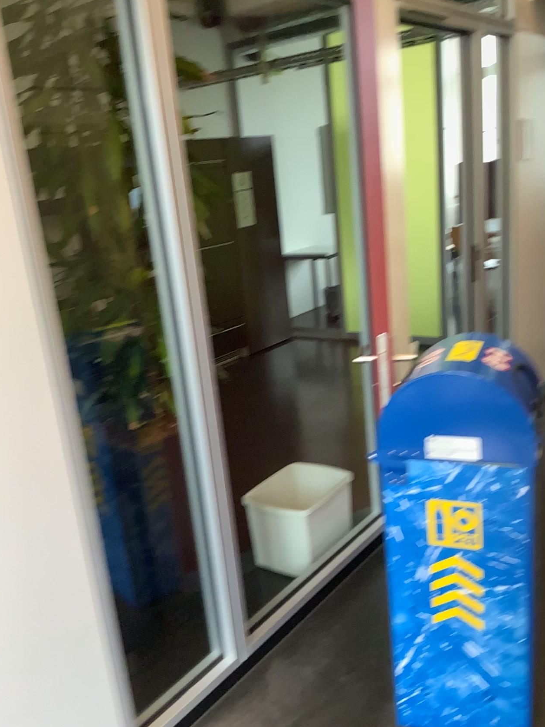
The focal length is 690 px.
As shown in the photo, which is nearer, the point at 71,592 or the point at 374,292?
the point at 71,592

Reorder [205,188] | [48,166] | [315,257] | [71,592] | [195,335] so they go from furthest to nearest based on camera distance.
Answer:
[315,257]
[205,188]
[48,166]
[195,335]
[71,592]

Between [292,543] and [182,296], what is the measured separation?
126 centimetres

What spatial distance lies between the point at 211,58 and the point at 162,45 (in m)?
0.39

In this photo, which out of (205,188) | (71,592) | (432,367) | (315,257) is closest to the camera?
(71,592)

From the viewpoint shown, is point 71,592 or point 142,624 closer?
point 71,592

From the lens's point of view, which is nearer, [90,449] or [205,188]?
[90,449]

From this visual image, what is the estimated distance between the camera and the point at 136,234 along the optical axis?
7.93 feet

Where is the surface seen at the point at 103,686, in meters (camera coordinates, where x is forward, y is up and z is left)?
(1.77, -0.83, 0.43)

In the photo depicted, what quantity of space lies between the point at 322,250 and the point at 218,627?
1.46 meters

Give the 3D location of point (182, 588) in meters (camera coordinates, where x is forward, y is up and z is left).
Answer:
(2.58, -0.84, 0.34)

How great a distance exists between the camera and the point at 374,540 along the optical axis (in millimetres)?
2887

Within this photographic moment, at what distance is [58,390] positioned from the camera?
159cm

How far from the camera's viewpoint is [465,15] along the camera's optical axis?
2928mm

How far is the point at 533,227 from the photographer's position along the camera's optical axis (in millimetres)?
4161

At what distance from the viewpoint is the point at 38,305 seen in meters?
1.54

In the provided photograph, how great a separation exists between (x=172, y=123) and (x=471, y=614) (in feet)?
5.18

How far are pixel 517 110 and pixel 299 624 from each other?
3.40 meters

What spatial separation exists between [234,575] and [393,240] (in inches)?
43.9

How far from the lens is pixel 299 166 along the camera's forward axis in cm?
260

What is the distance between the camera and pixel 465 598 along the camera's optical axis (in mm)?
1794

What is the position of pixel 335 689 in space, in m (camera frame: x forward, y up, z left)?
(2.17, -1.03, -0.20)

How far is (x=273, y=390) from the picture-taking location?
275cm
